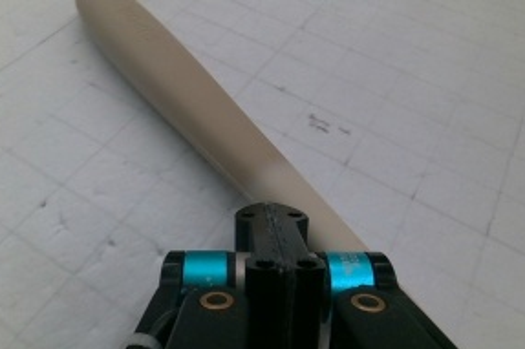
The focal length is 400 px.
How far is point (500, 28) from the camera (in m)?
0.180
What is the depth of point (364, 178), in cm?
13.0
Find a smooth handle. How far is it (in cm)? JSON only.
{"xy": [207, 110], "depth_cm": 11.7}
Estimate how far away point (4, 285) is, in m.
0.104
